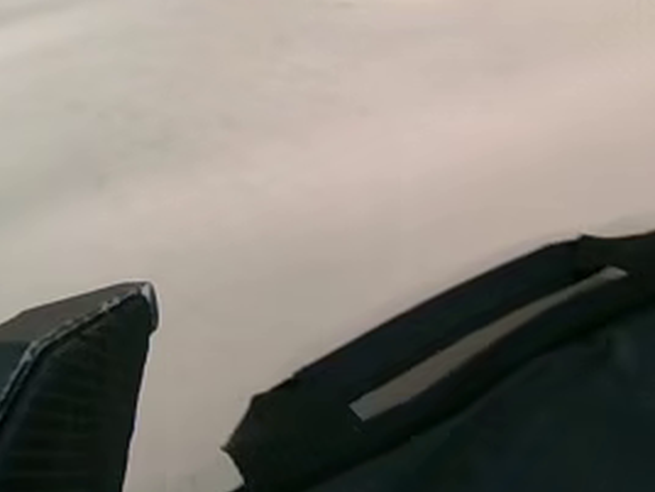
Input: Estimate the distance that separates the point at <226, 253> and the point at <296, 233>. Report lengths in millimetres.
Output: 25
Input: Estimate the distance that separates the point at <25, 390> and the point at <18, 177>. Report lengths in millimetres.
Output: 292
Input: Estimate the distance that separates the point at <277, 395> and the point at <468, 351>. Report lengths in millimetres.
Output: 61
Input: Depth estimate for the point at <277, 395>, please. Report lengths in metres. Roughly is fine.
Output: 0.29
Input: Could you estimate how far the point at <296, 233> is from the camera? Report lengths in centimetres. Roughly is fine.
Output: 33
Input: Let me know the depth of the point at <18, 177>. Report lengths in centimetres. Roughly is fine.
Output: 35
